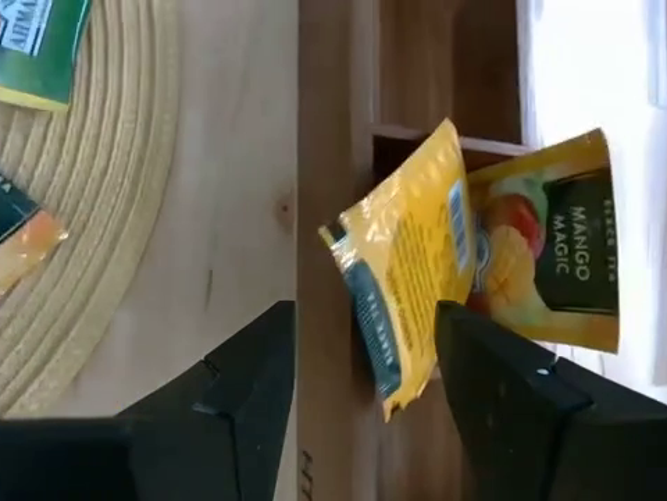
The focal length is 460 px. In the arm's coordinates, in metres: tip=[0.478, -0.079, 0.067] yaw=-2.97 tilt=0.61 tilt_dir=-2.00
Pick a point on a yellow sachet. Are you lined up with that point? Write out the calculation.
Yellow sachet: pixel (405, 272)
Where the gripper would land, going straight down: (368, 327)
Error right in the picture ≈ 0.012 m
Error up in the picture ≈ 0.015 m
Picture right, in the arm's axes = (cos(yaw), sin(yaw)) = (cos(-2.97), sin(-2.97)) = (-0.985, -0.171)
Picture up, in the arm's axes = (-sin(yaw), cos(yaw)) = (0.171, -0.985)
Move = error right × picture right + error up × picture up = 0.012 × (-0.985, -0.171) + 0.015 × (0.171, -0.985) = (-0.009, -0.017) m
Target = tip + move = (0.478, -0.079) + (-0.009, -0.017) = (0.469, -0.096) m
Distance to move = √((-0.009)² + (-0.017)²) = 0.019 m
Lined up (within 0.02 m)? 0.019 < 0.02, so yes
